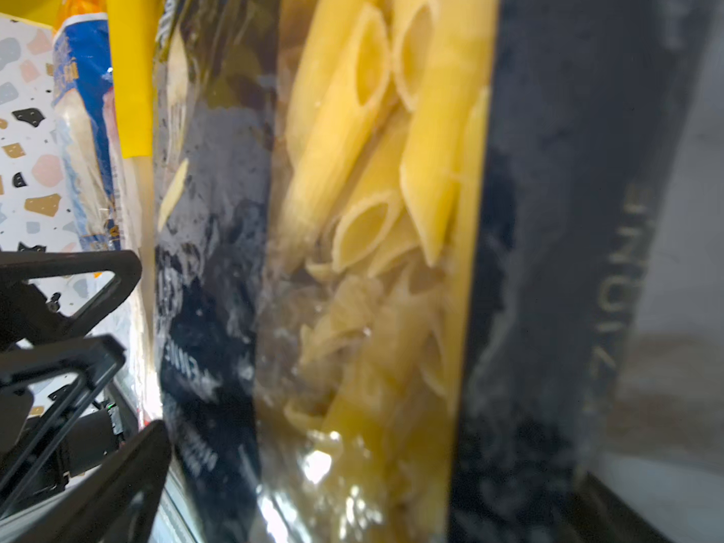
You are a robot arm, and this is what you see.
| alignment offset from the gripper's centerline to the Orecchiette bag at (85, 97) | Left 210 mm / up 59 mm. |
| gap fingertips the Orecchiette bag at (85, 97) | 331 mm. |
